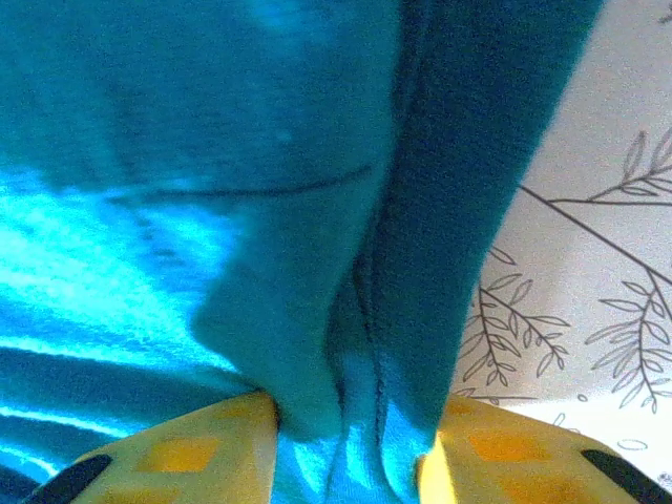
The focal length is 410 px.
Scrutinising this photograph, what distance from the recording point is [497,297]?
76 millimetres

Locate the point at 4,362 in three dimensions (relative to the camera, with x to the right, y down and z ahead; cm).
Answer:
(-7.1, 2.4, 8.6)

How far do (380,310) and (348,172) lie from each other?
2.6 cm

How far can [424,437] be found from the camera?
0.237ft

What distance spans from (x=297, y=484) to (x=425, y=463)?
1.81 inches

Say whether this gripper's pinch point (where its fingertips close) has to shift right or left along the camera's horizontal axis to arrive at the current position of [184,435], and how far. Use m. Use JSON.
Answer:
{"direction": "left", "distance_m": 0.028}

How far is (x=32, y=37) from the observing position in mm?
53

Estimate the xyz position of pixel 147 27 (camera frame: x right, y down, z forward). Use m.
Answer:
(-0.025, -0.029, 0.052)

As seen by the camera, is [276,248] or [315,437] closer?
[276,248]

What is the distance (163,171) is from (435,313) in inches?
1.97

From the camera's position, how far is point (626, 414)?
0.09 m

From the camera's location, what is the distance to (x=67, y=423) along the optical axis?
0.10 metres

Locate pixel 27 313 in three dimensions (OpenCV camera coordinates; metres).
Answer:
(-0.060, 0.012, 0.078)

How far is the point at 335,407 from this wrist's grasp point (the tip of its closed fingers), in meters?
0.01

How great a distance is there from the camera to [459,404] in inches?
3.12

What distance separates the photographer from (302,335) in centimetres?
7.4

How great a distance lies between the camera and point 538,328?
0.262 feet

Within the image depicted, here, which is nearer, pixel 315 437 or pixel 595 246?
pixel 595 246

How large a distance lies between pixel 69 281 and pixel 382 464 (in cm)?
7.4

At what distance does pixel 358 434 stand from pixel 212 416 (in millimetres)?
31

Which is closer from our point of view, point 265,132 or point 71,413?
point 265,132

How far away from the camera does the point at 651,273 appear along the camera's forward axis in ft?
0.24

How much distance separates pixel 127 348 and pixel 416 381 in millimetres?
57

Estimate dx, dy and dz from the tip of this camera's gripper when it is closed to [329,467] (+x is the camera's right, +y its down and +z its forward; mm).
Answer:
(-4, 15, 2)
